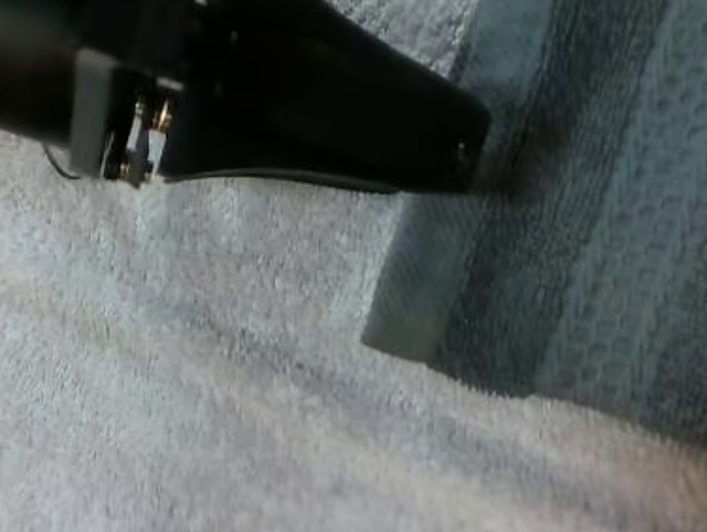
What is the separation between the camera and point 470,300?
326mm

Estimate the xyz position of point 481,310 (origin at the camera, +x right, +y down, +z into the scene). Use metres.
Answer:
(0.036, 0.013, 0.324)

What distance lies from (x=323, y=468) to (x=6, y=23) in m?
0.186

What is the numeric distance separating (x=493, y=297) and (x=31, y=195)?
0.685 ft

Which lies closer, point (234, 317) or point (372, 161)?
point (372, 161)

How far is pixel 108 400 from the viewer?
41.1 centimetres

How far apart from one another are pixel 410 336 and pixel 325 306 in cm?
5.0

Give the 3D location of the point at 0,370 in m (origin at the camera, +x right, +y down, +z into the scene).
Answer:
(-0.134, 0.040, 0.431)

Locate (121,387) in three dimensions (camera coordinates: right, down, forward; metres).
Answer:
(-0.084, 0.044, 0.411)

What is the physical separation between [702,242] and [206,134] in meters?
0.128

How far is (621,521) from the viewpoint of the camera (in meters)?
0.325

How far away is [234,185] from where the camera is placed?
1.331ft

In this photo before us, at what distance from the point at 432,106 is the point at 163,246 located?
0.175 meters

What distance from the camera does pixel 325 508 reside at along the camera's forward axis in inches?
14.52

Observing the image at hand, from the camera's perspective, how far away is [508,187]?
32.4 centimetres

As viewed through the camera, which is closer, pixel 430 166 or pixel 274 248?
pixel 430 166

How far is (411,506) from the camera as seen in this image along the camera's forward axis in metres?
0.355

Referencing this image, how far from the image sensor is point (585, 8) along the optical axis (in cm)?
32.1

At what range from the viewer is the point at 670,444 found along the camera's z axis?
12.72 inches

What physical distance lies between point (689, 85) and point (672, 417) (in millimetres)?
85

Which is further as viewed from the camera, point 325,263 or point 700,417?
point 325,263
